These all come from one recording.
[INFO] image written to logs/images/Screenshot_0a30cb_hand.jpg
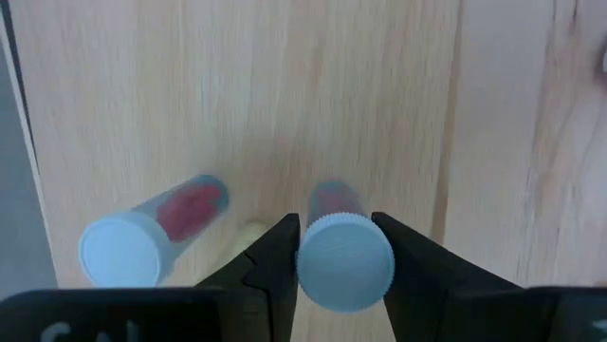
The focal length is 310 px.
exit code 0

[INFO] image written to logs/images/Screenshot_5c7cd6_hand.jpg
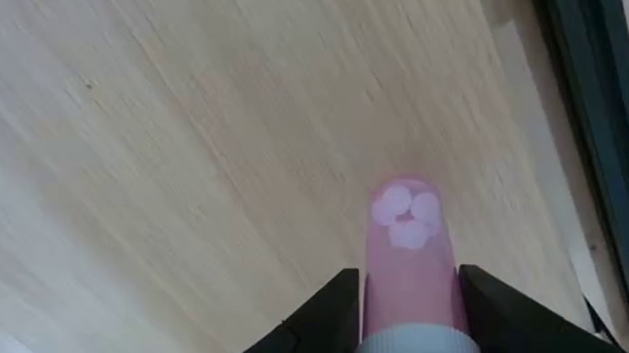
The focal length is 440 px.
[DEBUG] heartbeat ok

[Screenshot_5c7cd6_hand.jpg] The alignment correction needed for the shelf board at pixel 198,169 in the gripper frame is 6.0 cm left and 2.2 cm up.
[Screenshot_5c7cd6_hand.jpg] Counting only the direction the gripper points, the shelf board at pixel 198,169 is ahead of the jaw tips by 3.0 cm.
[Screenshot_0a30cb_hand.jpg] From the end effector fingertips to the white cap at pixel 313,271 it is 3.4 cm.
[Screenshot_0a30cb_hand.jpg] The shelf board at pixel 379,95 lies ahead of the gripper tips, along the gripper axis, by 3.8 cm.
